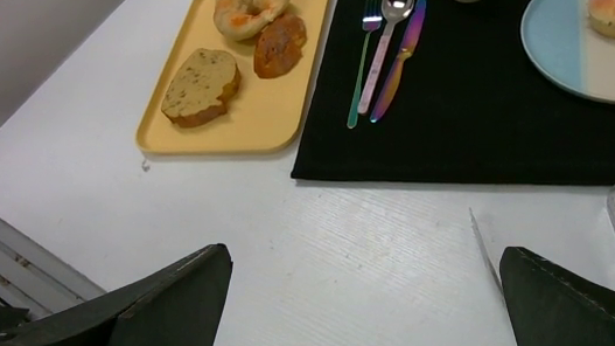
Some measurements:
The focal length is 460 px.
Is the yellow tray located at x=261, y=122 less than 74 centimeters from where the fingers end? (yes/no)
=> yes
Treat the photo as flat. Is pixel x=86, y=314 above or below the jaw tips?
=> below
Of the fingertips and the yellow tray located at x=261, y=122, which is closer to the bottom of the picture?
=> the fingertips
